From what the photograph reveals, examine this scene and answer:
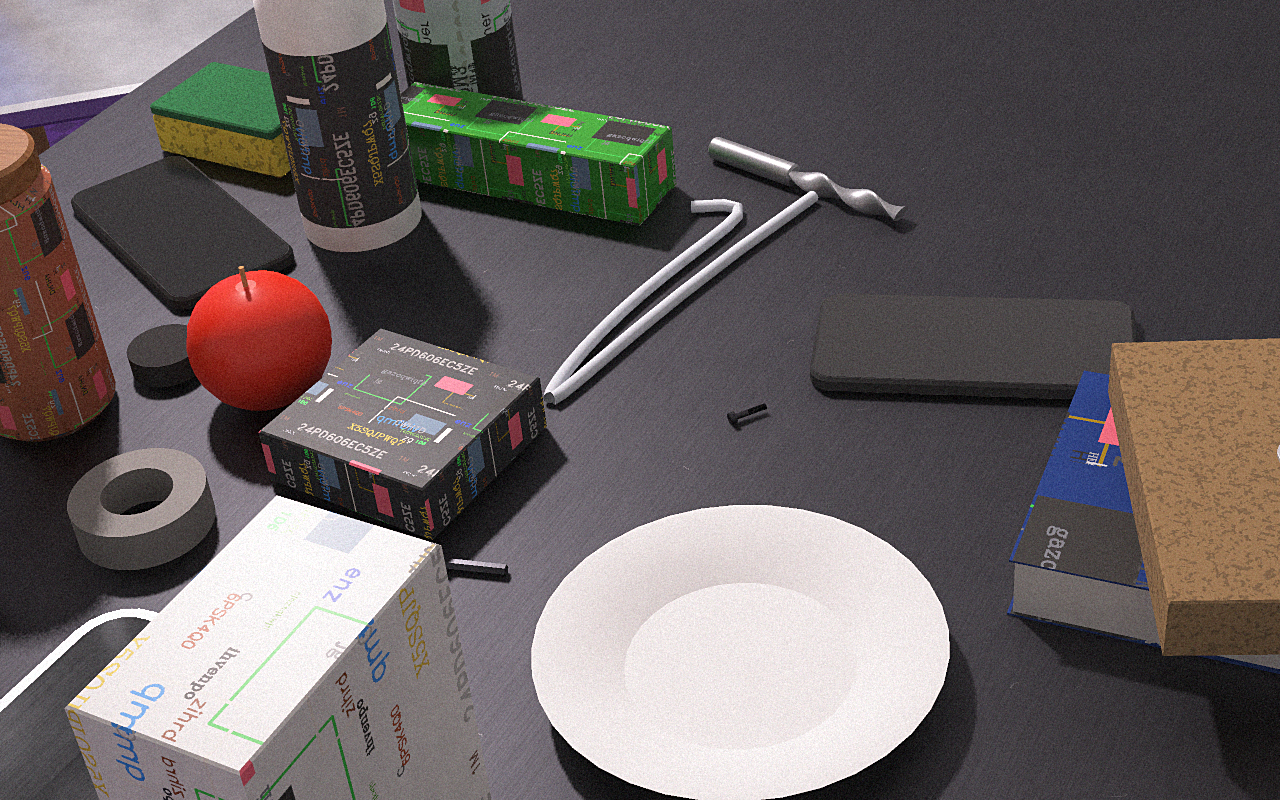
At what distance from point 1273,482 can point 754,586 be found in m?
0.205

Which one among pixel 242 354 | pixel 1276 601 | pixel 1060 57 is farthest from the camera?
pixel 1060 57

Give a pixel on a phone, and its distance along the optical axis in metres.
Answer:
(965, 344), 0.883 metres

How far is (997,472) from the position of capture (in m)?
0.821

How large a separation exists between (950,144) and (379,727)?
608 millimetres

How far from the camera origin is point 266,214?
105.0cm

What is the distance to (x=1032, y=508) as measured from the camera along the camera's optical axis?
0.756 m

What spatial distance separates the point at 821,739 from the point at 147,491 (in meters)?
0.338

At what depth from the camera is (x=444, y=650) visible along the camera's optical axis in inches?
22.34

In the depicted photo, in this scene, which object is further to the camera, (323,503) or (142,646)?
(323,503)

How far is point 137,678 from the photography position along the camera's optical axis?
1.697 feet

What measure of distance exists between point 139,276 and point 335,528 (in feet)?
1.618

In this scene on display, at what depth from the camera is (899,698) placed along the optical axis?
703 millimetres

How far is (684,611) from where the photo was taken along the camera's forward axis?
0.762 meters

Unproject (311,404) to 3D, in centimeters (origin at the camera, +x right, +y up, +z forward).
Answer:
(-14.8, -0.2, 85.4)

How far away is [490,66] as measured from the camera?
1080mm

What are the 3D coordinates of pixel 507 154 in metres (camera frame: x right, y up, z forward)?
(-0.071, 0.132, 1.020)

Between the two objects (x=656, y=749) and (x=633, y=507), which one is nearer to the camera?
(x=656, y=749)
